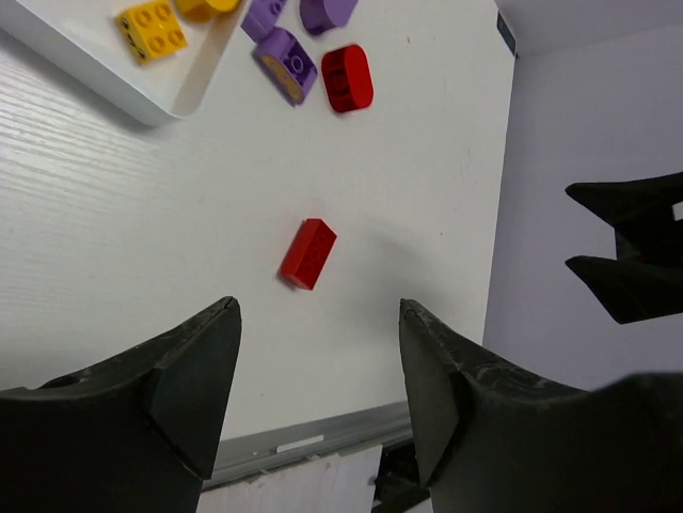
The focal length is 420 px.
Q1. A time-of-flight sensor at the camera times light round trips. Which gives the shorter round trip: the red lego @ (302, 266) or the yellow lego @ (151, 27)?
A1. the yellow lego

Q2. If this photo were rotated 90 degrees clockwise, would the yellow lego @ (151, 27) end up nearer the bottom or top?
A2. top

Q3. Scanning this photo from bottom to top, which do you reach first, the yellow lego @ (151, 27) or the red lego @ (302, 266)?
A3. the red lego

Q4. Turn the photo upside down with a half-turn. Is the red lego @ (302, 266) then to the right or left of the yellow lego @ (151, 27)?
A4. left

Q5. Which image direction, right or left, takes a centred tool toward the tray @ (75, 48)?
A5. left

